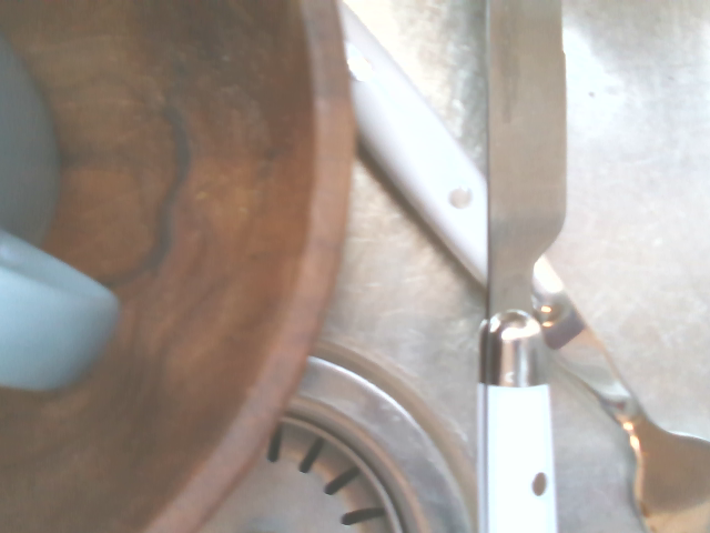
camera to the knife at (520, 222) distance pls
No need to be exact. 15 centimetres
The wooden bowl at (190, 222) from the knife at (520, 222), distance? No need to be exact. 7 centimetres
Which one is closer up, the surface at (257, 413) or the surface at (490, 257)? the surface at (257, 413)
